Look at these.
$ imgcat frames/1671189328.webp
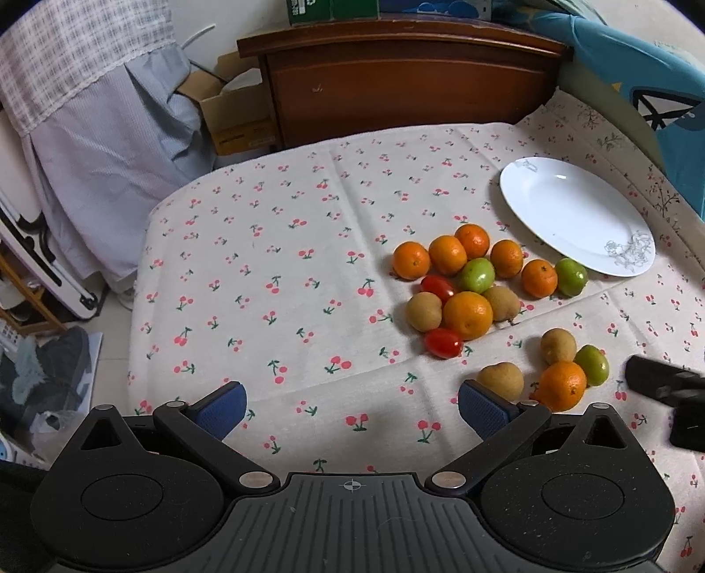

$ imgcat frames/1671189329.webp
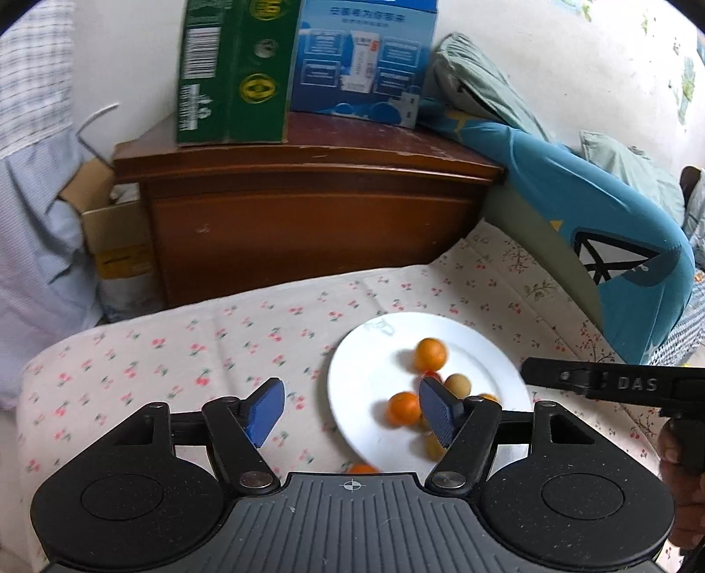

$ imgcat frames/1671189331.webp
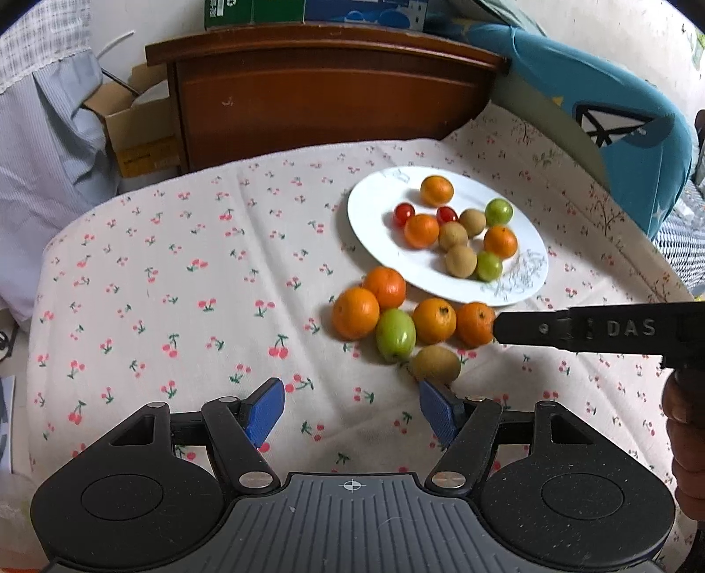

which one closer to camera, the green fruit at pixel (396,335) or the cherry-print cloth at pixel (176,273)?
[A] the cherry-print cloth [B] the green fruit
[B]
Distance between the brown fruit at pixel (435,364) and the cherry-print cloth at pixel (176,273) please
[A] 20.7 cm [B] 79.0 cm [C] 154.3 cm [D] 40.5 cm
[A]
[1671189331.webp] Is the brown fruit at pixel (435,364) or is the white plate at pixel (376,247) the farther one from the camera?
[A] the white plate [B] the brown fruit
[A]
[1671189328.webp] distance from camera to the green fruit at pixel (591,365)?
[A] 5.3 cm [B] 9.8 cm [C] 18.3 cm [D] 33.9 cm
[C]
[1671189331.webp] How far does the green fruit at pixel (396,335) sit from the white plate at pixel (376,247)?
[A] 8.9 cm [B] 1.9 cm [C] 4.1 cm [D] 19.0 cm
[A]
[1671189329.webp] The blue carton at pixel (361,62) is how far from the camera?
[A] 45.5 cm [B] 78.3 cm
[A]
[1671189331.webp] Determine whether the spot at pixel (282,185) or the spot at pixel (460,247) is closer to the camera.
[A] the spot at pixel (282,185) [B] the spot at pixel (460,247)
[B]
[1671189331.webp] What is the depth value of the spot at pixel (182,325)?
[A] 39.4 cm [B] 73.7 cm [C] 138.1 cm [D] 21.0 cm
[D]
